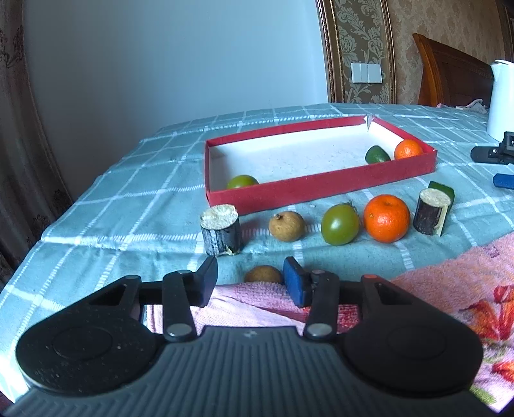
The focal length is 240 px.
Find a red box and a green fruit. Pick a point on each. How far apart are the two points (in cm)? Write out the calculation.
Red box: pixel (321, 189), depth ≈ 24.4 cm
Green fruit: pixel (340, 225), depth ≈ 17.9 cm
Offset in the image plane ≈ 3.2 cm
Depth offset = 24.4 − 17.9 = 6.5 cm
Total distance = √(offset in the image plane² + depth offset²) = √(3.2² + 6.5²) = 7.2 cm
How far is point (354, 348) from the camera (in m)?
0.05
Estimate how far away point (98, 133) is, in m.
0.80
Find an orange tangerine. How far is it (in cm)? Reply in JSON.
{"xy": [386, 218], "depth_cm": 17.1}
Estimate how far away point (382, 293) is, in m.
0.08
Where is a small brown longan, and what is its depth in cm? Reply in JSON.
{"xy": [263, 274], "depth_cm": 16.0}
